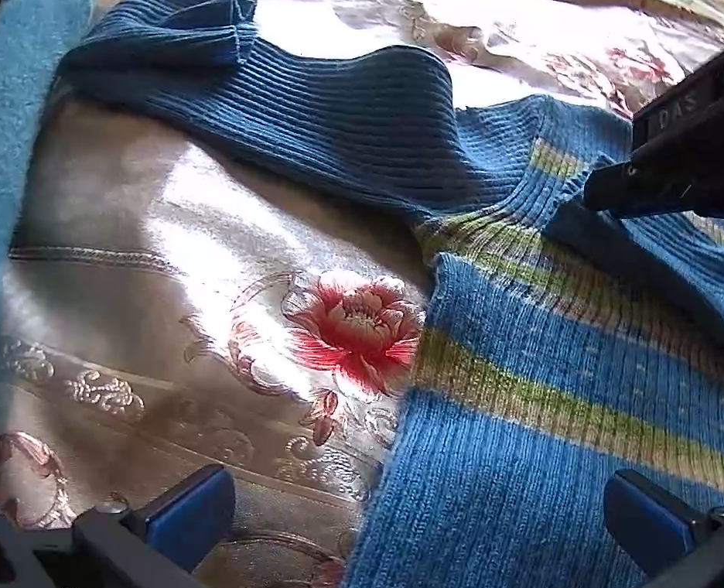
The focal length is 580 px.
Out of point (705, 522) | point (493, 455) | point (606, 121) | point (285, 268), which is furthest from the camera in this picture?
point (606, 121)

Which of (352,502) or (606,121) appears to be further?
(606,121)

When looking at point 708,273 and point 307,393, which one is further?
point 708,273

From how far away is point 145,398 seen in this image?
164mm

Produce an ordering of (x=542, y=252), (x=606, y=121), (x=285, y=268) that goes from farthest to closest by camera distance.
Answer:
(x=606, y=121)
(x=542, y=252)
(x=285, y=268)

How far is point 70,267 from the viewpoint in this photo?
0.647 ft

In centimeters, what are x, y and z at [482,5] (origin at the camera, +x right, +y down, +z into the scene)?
(10.0, -25.7, 45.6)

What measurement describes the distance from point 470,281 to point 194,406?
4.29 inches

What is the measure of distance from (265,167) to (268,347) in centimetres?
10.1

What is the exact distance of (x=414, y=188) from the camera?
0.812 feet

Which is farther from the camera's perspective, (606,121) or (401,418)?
(606,121)

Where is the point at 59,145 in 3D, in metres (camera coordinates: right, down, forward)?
(-0.145, -0.072, 0.241)

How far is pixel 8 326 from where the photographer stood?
0.577ft

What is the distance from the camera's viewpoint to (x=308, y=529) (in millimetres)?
146

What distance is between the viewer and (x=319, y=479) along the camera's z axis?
0.155 meters

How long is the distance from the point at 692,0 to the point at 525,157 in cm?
84.5

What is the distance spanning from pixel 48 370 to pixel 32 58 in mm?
157

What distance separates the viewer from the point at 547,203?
0.858ft

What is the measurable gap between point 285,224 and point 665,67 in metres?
0.437

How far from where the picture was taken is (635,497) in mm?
111

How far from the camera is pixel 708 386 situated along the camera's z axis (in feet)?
0.662

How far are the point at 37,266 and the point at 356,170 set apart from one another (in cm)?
14.0

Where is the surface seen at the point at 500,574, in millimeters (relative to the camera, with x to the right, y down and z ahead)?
(36, 75, 138)
